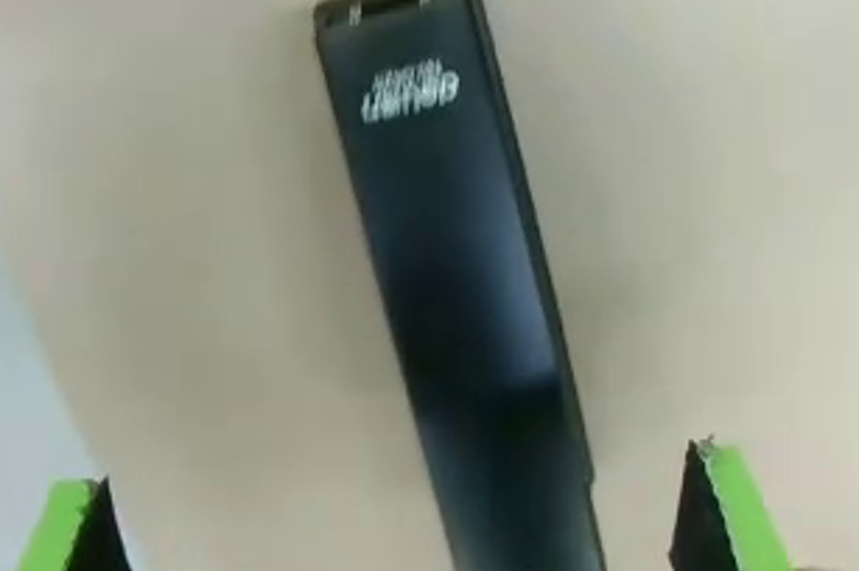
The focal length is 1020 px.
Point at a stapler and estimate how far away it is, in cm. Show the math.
Pixel: (454, 298)
Endpoints: (386, 315), (548, 274)
Size in the image = √((548 − 386)² + (315 − 274)²) = 167 px
Actual size ≈ 2.9 cm
Depth = focal length × actual size / size in the image = 1020 × 2.9 / 167 = 17.7 cm
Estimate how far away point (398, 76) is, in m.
0.169
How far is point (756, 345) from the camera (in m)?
0.215
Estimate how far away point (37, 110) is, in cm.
21.6
